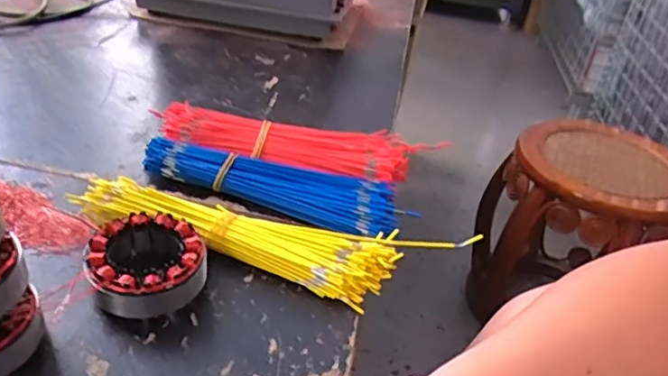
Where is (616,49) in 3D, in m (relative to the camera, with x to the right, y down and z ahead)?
(0.728, -0.358, 1.563)

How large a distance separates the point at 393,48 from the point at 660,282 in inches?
25.94

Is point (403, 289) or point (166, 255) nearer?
point (166, 255)

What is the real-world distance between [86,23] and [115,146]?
394 mm

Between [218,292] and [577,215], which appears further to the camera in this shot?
[577,215]

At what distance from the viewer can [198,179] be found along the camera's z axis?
0.541 metres

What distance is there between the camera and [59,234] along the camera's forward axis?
1.553 ft

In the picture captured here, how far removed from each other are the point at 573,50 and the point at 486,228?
113.5 cm

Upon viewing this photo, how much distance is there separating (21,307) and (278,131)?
0.314 m

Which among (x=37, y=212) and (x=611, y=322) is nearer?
(x=611, y=322)

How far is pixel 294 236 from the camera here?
469mm

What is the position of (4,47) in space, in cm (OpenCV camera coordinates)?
(-44.2, -18.9, 75.8)

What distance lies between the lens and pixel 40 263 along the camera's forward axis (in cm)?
44.8

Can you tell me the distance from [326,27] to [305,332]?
58.6cm

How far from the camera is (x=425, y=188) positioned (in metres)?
1.607

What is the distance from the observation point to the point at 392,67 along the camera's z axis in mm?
851

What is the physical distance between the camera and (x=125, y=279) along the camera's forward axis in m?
0.393

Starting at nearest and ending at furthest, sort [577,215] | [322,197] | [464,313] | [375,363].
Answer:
[322,197]
[577,215]
[375,363]
[464,313]

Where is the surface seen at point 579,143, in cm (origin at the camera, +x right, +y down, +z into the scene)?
(46.2, -8.3, 113.2)

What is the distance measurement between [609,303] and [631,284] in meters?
0.021

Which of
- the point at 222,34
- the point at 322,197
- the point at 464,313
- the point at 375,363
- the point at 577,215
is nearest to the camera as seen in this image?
the point at 322,197

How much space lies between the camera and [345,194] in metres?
0.540

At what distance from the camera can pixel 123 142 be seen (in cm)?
59.9
